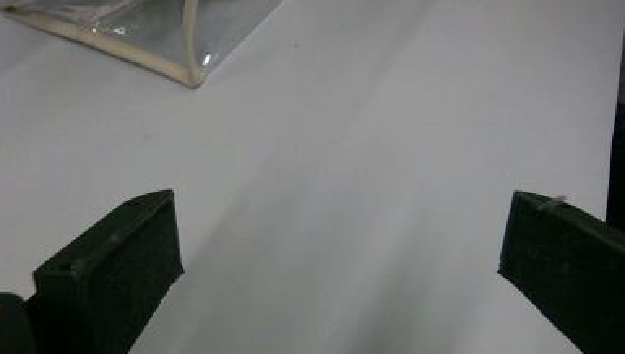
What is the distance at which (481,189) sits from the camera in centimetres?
19.7

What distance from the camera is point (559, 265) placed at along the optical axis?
0.251 ft

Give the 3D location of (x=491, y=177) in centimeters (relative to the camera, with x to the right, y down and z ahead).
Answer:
(10.1, 0.0, 20.1)

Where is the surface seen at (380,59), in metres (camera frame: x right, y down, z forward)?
(0.049, -0.085, 0.256)

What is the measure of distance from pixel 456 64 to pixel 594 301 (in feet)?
0.708

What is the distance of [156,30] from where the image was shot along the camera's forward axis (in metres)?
0.279

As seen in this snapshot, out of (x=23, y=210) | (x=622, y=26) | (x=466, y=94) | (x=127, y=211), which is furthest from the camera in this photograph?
(x=622, y=26)

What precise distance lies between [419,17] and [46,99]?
283mm

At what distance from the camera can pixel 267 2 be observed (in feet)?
0.974

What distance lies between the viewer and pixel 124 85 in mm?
246

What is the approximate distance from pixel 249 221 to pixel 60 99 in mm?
167

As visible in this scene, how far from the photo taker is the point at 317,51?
26.2cm

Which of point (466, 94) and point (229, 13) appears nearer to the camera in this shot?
point (466, 94)

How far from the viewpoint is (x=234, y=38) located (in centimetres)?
27.2

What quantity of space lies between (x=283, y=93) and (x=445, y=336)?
172 mm

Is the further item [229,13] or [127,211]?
[229,13]

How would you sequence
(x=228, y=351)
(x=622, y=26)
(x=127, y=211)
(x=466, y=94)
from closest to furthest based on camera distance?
(x=127, y=211)
(x=228, y=351)
(x=466, y=94)
(x=622, y=26)

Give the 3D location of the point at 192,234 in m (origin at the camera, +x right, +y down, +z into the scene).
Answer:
(-0.063, 0.030, 0.185)

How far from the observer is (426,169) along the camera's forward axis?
8.05 inches

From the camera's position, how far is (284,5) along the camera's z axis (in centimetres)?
29.4

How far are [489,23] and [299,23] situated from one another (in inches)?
5.86

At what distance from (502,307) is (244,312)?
4.71 inches

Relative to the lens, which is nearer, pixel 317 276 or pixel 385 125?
pixel 317 276
